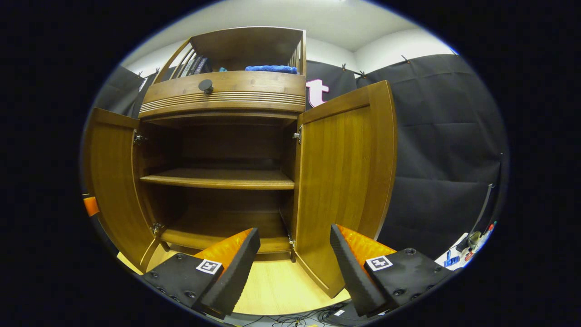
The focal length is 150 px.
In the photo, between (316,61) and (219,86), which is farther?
(316,61)

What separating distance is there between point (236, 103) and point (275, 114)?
11.5 centimetres

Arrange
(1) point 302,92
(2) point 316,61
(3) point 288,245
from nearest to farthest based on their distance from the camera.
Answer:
1. (1) point 302,92
2. (3) point 288,245
3. (2) point 316,61

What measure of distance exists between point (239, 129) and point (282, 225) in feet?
1.920

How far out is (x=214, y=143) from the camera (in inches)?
26.20

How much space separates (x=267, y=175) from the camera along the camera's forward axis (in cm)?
54.3

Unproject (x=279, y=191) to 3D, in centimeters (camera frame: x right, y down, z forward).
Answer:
(-7.1, 15.9, 81.1)

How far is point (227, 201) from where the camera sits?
0.751 m

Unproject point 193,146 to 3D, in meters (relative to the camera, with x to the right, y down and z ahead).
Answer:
(-0.512, -0.118, 0.633)

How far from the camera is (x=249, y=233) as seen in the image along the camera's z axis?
13.2cm

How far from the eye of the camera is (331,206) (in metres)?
0.278

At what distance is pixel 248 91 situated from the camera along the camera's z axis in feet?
1.131

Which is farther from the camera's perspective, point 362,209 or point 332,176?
point 332,176

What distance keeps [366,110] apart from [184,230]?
79.9cm

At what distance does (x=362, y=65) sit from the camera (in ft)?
3.376

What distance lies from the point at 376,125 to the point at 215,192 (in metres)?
0.815

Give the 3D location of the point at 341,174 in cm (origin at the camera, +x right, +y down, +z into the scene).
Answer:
(8.8, 1.5, 25.2)

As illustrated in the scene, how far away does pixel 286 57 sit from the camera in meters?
0.550

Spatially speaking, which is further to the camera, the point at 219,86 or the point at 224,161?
the point at 224,161

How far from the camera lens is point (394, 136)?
0.468 feet

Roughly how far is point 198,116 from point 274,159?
0.471m

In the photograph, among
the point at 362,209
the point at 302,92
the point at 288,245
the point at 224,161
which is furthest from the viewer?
the point at 224,161

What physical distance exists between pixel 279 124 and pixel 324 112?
331mm
